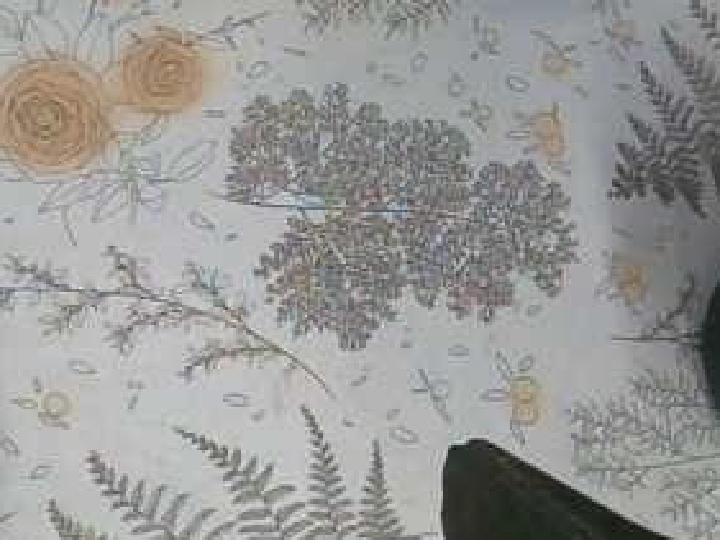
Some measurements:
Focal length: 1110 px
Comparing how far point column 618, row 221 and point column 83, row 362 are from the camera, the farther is point column 618, row 221.
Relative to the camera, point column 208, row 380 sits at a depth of 0.354 meters.
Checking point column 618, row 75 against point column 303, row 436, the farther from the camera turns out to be point column 618, row 75.
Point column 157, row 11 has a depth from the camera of 0.366 meters.
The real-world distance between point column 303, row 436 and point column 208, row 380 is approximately 0.037 meters.
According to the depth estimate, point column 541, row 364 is 0.403 meters from the camera.
